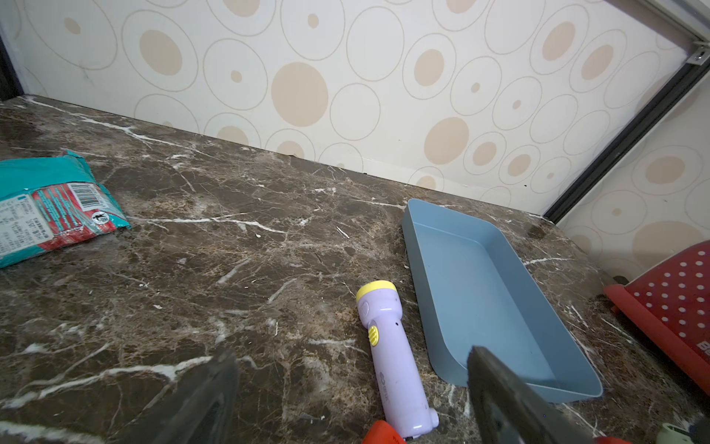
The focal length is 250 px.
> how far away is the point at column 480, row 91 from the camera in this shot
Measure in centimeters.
around 51.1 centimeters
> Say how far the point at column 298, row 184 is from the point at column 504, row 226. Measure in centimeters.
around 47.1 centimeters
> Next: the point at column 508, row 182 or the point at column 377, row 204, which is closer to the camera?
the point at column 377, row 204
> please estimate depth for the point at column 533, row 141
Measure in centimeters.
around 60.1 centimeters
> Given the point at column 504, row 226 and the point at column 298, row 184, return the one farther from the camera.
the point at column 504, row 226
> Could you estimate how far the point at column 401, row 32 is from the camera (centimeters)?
around 42.8 centimeters
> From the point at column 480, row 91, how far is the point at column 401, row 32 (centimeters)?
around 20.5 centimeters
